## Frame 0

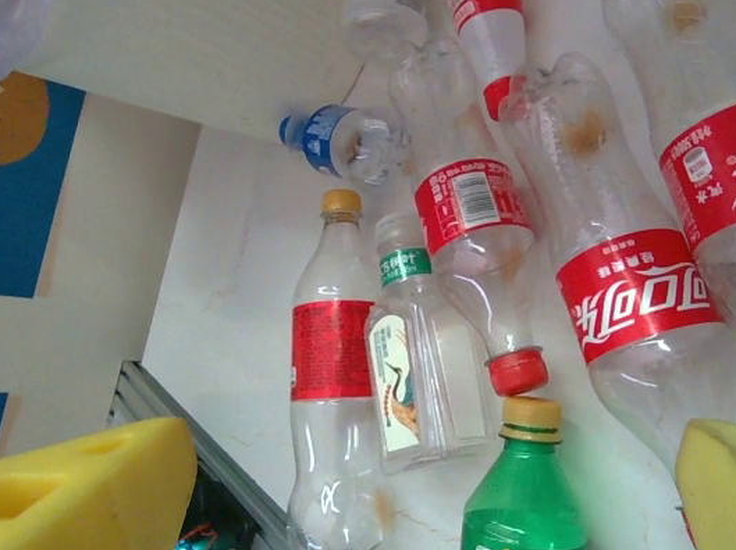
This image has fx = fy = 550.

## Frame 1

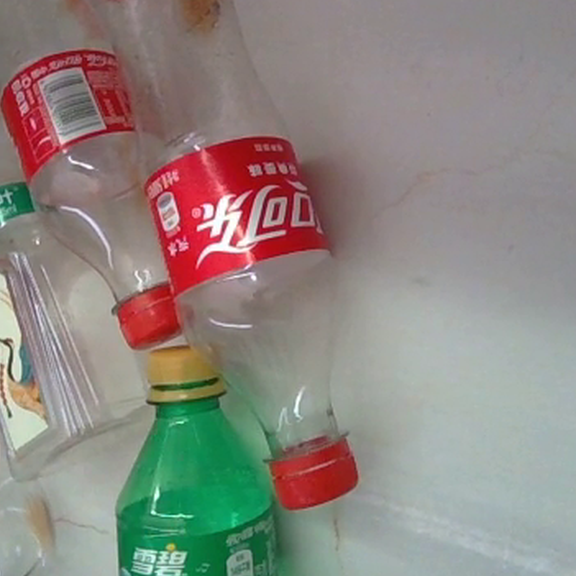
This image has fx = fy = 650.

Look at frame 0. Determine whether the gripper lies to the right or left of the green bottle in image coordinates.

left

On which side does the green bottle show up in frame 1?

left

